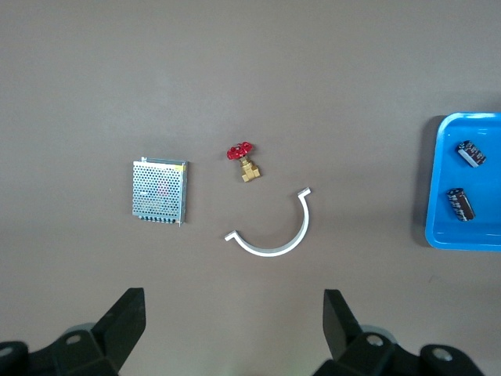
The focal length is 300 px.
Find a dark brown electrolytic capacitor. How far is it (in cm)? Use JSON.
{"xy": [456, 196], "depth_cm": 58.1}
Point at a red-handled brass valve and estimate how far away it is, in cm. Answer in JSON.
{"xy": [237, 152], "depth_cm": 57.6}
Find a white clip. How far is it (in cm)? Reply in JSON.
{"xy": [272, 252], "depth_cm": 62.5}
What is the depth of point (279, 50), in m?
0.579
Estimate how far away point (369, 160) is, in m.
0.604
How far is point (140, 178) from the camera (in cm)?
60.1
